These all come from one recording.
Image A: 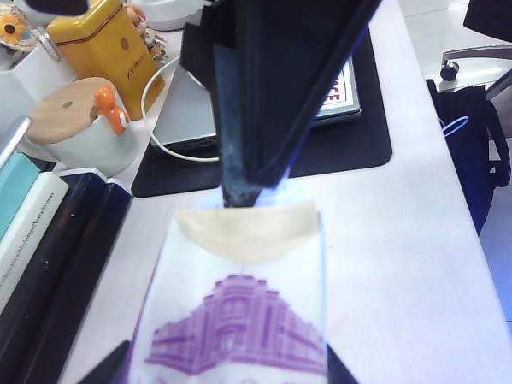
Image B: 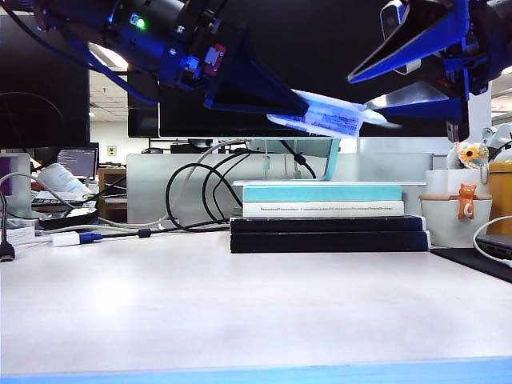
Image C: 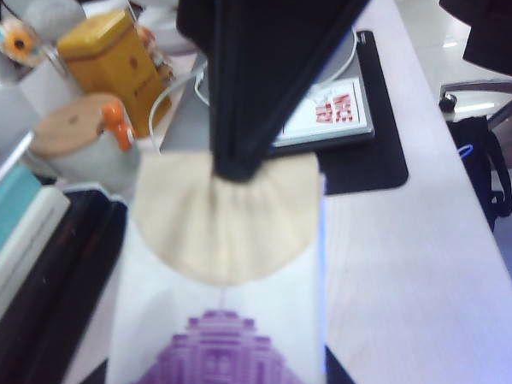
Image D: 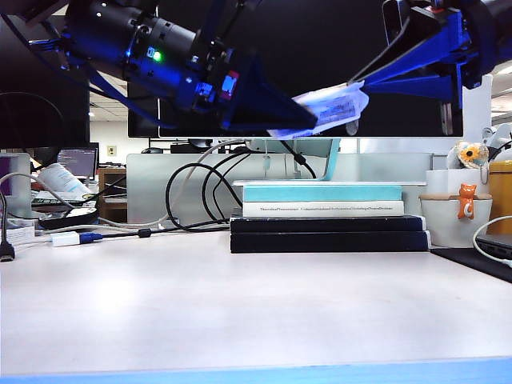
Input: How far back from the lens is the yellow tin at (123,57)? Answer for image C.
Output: Looking through the camera, the yellow tin at (123,57) is about 46.0 cm away.
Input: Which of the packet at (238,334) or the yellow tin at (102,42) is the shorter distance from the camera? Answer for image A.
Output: Looking at the packet at (238,334) and the yellow tin at (102,42), the camera sits closer to the packet.
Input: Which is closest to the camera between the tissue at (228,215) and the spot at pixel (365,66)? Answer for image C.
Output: Of the spot at pixel (365,66) and the tissue at (228,215), the one nearer the lens is the tissue at (228,215).
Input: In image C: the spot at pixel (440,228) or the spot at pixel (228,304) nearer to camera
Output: In the depth comparison of the spot at pixel (440,228) and the spot at pixel (228,304), the closer one is the spot at pixel (228,304).
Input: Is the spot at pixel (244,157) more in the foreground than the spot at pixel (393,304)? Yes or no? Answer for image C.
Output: yes
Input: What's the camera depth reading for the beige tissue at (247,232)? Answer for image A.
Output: The distance from the camera to the beige tissue at (247,232) is 11.3 cm.
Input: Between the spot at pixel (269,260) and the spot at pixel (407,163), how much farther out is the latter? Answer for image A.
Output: The range offset of the spot at pixel (407,163) beyond the spot at pixel (269,260) is 23.4 cm.
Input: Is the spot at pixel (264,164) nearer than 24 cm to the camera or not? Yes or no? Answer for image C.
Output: yes
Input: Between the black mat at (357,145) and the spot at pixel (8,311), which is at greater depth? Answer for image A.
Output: In terms of distance to the camera, between the black mat at (357,145) and the spot at pixel (8,311) the larger belongs to the black mat at (357,145).
